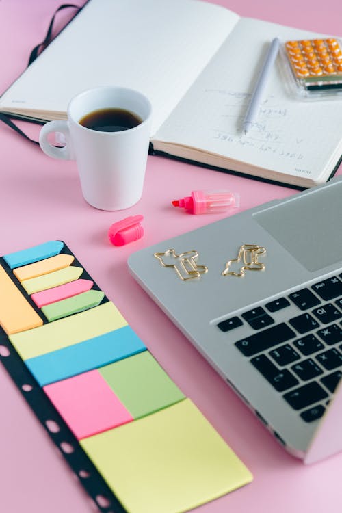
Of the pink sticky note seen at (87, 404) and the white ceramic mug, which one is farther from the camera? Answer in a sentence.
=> The white ceramic mug is the farther one.
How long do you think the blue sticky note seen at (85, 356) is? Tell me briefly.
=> Probably 9.1cm.
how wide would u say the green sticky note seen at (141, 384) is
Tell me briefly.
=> About 4.6cm, judging by the image.
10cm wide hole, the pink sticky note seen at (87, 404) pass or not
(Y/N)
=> Y.
